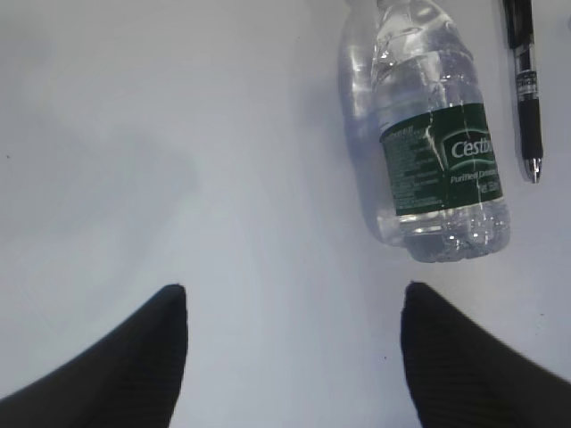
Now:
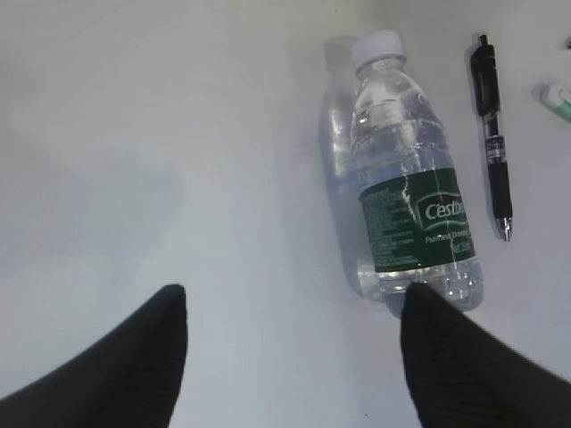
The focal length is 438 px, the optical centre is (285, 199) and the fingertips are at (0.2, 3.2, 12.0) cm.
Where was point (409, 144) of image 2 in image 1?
[436, 78]
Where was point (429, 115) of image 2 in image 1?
[458, 45]
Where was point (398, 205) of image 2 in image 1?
[422, 144]
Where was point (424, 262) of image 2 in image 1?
[448, 203]
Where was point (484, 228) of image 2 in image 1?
[511, 170]
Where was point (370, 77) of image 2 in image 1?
[393, 5]
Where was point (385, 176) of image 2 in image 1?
[408, 113]
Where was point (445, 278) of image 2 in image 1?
[470, 219]
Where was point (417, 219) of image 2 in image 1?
[443, 158]
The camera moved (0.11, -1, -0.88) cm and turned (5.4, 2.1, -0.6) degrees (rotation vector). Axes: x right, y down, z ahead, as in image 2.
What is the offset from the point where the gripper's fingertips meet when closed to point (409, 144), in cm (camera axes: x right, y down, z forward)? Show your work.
Match in image 1: (436, 78)
Lens distortion: small
Corrected for the turn = (436, 78) rotated by (-5.4, -2.1, 0.6) degrees = (416, 124)
Parallax in y = 124 - 144 = -20 px
Pixels from centre = 124 - 199 = -75 px
Depth = (focal length · move down - pixels from centre · move ahead) / parallax = (438 · (-1) - (-75) · (-0.88)) / (-20) = (-438 - 66) / (-20) = -504 / (-20) = 25.2 cm
Right of the camera = (x - centre x) · depth / focal length = (409 - 285) · 25.2 / 438 = 7.1 cm
Down from the camera = (y - centre y) · depth / focal length = (144 - 199) · 25.2 / 438 = -3.2 cm
From the fingertips = (right, down, depth) - fingertips = (7.1, -3.2, 25.2) - (0.2, 3.2, 12.0) = (6.9, -6.4, 13.2) cm
Between the fingers? no
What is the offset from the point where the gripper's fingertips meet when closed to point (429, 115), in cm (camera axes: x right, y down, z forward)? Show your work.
Match in image 1: (458, 45)
Lens distortion: small, but the point shifts too little to triangulate reliably
Depth ≈ 26.2 cm
Right of the camera = (x - centre x) · depth / focal length = (429 - 285) · 26.2 / 438 = 8.6 cm
Down from the camera = (y - centre y) · depth / focal length = (115 - 199) · 26.2 / 438 = -5.0 cm
From the fingertips = (right, down, depth) - fingertips = (8.6, -5.0, 26.2) - (0.2, 3.2, 12.0) = (8.4, -8.2, 14.2) cm
Between the fingers? no
